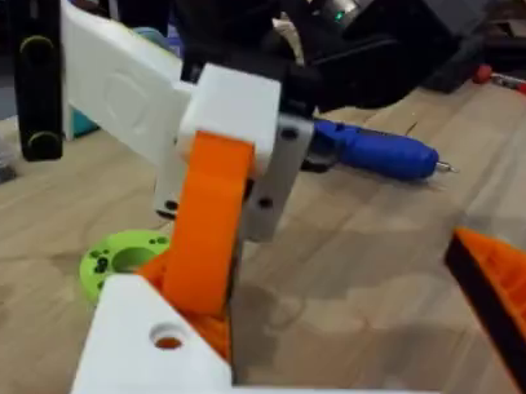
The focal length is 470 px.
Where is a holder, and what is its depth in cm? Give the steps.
Position in the image: (118, 260)
Endpoints: (81, 283), (153, 230)
Apparent size = sqrt((153 - 81)^2 + (283 - 230)^2) = 89 px
Actual size: about 8.0 cm
Depth = focal length * actual size / apparent size = 470 * 8.0 / 89 = 42.2 cm
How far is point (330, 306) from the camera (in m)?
0.390
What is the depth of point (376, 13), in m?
0.256
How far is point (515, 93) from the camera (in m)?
0.794
